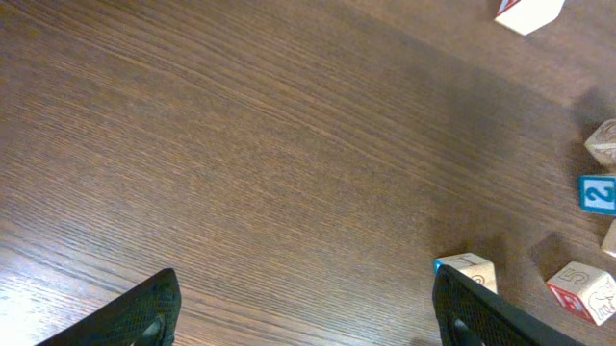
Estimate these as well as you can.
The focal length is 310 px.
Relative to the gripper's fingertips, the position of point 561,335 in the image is lower.
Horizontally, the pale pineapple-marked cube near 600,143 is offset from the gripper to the right.
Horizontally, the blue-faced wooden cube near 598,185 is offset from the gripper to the right.
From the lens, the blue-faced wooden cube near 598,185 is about 0.25 m away.
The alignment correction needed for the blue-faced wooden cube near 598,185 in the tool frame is 0.23 m right and 0.05 m down.
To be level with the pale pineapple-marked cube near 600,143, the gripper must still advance 0.17 m.
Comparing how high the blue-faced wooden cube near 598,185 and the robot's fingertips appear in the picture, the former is higher.
